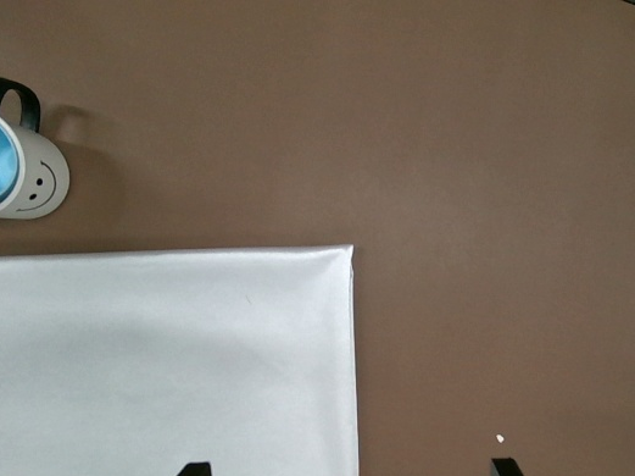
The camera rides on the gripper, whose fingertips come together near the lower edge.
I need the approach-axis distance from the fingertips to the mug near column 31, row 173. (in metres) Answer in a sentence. The along-axis distance from the fingertips to the mug near column 31, row 173 works out to 0.26m.
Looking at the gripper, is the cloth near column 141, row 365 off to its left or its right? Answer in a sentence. With respect to the fingers, the cloth near column 141, row 365 is located on the left.
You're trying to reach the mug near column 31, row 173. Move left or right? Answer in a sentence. To reach the mug near column 31, row 173, the hand has to go left.
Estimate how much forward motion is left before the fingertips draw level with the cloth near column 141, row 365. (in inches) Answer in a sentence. Along the tool axis, the cloth near column 141, row 365 sits beyond the tool tip by 13in.
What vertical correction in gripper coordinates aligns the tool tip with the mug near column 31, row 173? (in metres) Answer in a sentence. In the gripper's own frame, the vertical correction needed to align with the mug near column 31, row 173 is 0.14m up.
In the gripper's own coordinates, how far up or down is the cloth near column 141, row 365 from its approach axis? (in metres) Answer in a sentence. The TCP, moving up or down in gripper coordinates to center on the cloth near column 141, row 365, needs to go 0.05m down.
